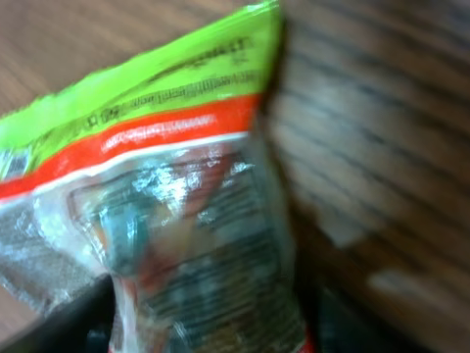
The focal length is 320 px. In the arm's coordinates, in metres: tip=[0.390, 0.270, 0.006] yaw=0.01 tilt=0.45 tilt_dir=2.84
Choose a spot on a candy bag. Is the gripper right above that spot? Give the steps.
Candy bag: pixel (113, 181)
Spot straight below the gripper: (212, 291)
Error right in the picture ≈ -0.025 m
Error up in the picture ≈ 0.034 m
Picture right, in the arm's axes = (cos(yaw), sin(yaw)) = (cos(0.01), sin(0.01)) = (1.000, 0.010)
Picture up, in the arm's axes = (-sin(yaw), cos(yaw)) = (-0.010, 1.000)
Move = error right * picture right + error up * picture up = -0.025 * (1.000, 0.010) + 0.034 * (-0.010, 1.000) = (-0.025, 0.034) m
New position = tip + move = (0.390, 0.270) + (-0.025, 0.034) = (0.365, 0.304) m
Distance to move = sqrt((-0.025)^2 + 0.034^2) = 0.042 m
Lined up (within 0.02 m)? 0.042 >= 0.02, so no
